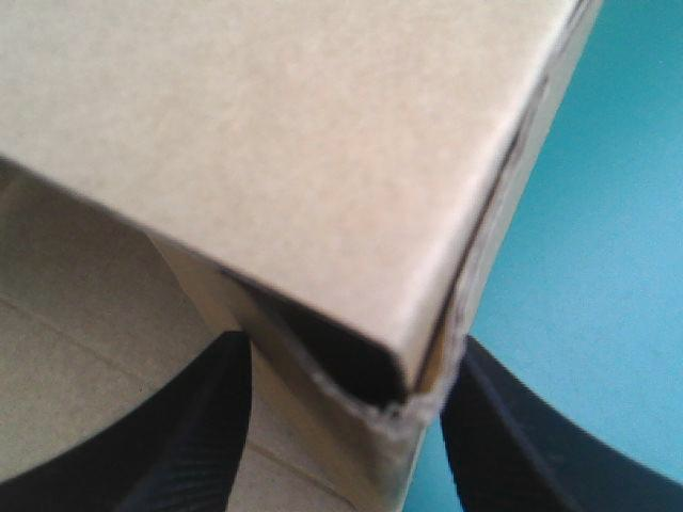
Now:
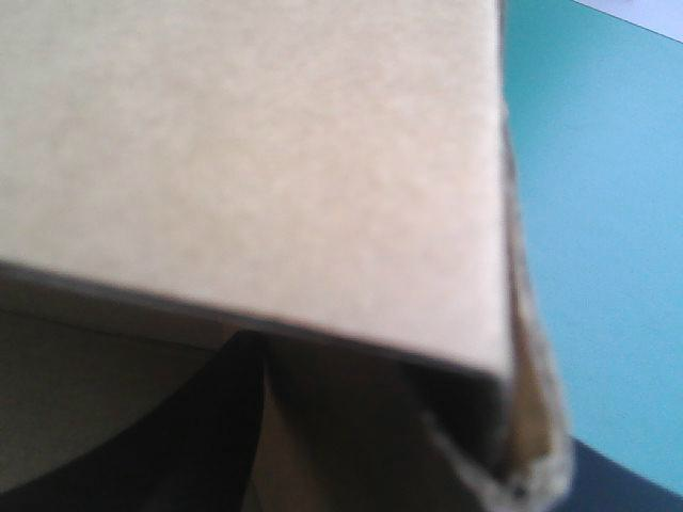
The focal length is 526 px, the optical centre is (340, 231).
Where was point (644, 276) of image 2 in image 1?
out of view
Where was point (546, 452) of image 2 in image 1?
on the gripper
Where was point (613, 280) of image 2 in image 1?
out of view
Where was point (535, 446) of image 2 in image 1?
on the gripper
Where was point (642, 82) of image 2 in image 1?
out of view
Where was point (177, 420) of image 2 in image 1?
on the gripper
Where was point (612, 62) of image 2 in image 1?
out of view
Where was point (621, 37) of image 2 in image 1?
out of view
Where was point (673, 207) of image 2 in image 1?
out of view
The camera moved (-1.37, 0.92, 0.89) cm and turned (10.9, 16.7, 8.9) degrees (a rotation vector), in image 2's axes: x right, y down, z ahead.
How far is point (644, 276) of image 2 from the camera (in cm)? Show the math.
In image 1: out of view, so can't triangulate
Depth by eye ~ 28.6 cm
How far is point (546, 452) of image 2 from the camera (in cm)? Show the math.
In image 1: it moves with the camera, so can't triangulate
Depth by eye ~ 7.5 cm
